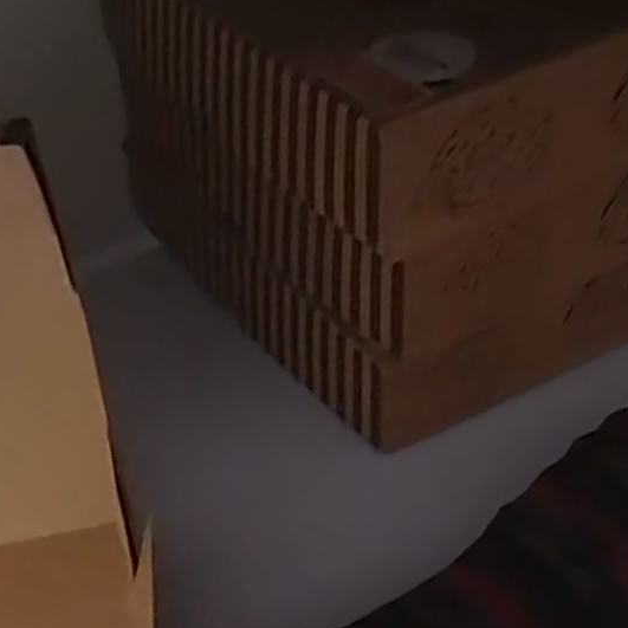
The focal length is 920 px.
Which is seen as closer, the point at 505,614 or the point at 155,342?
the point at 505,614

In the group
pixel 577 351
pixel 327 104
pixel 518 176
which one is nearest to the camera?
pixel 327 104

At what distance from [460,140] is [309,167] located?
6.0 cm

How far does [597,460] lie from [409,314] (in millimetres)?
97

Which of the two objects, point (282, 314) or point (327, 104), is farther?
point (282, 314)

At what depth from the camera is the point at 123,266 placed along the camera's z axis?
22.49 inches

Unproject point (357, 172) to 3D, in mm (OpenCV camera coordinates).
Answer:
(16, -52, 350)

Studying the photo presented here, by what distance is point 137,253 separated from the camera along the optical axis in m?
0.587

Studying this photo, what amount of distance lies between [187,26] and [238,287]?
0.466ft

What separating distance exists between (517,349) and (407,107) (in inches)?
6.15

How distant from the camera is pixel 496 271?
41.4cm

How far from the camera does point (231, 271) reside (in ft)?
1.697

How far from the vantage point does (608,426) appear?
14.55 inches

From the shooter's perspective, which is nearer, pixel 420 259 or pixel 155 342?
pixel 420 259

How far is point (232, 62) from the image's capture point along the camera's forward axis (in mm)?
417

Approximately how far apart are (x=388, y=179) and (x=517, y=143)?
0.060 metres

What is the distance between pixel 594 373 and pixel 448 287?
5.26 inches

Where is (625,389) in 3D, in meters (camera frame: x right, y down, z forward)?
(0.163, 0.041, 0.500)

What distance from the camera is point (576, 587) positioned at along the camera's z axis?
30.9 centimetres

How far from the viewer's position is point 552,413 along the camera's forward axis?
485 mm

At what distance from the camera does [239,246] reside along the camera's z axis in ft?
1.627

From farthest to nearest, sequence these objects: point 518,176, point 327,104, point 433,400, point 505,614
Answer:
point 433,400, point 518,176, point 327,104, point 505,614

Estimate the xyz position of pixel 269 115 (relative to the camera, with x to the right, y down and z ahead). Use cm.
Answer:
(-2.0, -8.5, 40.5)
